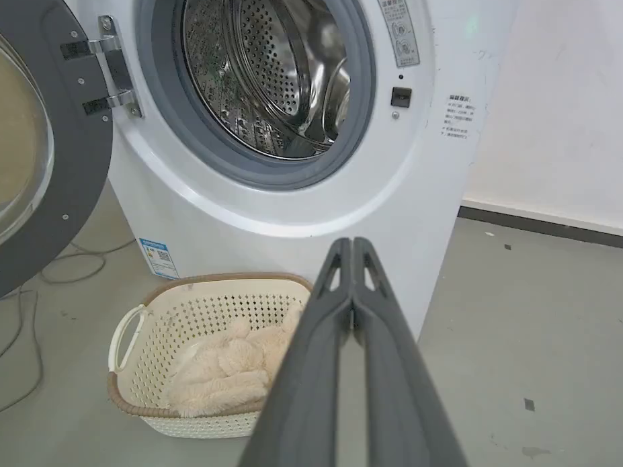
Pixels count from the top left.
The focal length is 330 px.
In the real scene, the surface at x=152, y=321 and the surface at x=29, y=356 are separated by 32.0 cm, point to point.
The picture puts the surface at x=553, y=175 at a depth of 81.5 cm.
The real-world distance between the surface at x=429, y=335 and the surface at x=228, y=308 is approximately 41.5 cm.
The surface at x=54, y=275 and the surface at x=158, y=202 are 45.4 cm apart.
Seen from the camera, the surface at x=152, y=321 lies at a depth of 58.5 cm.
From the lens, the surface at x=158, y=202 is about 63.4 cm away.
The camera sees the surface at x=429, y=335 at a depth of 67.6 cm.
